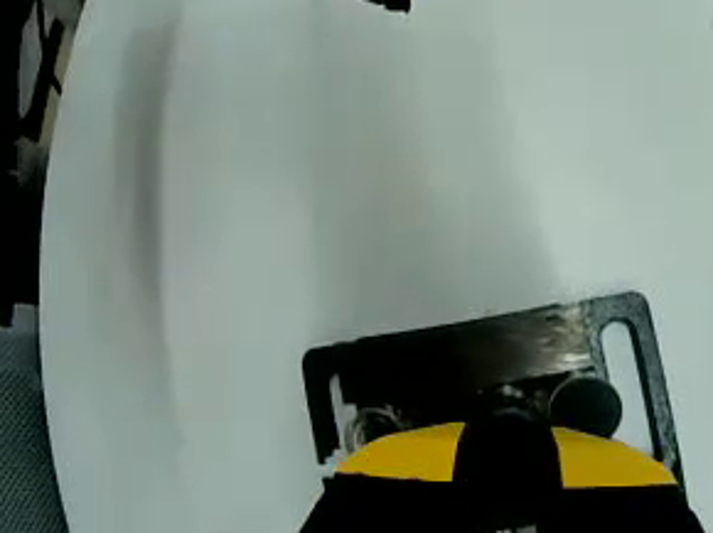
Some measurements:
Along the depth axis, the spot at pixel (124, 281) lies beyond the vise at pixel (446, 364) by 10 centimetres.
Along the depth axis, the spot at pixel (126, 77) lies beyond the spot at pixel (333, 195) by 6 centimetres.
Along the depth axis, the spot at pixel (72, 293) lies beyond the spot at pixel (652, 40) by 8 centimetres.
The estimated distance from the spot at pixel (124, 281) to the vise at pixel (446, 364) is 18 centimetres.
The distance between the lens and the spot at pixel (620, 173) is 19 centimetres.
